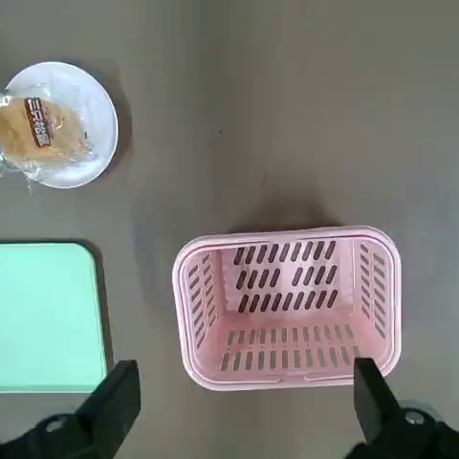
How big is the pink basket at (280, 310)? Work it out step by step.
True span ~ 27.2 cm
Opposite edges: (178, 317), (399, 302)
Apparent span = sqrt((399 - 178)**2 + (317 - 302)**2) = 222 px
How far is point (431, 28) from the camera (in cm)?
52.5
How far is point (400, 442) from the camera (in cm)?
8.7
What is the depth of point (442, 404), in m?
0.629
